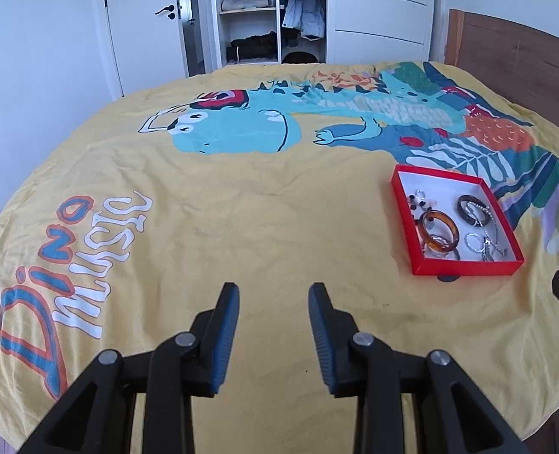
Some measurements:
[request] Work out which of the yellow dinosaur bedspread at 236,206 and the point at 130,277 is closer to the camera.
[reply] point at 130,277
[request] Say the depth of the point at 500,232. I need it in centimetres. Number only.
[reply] 34.2
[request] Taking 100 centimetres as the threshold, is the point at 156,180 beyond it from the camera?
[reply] No
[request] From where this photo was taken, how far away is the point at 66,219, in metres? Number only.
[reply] 0.393
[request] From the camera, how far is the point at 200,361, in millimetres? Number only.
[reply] 71
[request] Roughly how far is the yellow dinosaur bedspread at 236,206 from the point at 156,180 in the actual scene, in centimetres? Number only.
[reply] 18.8
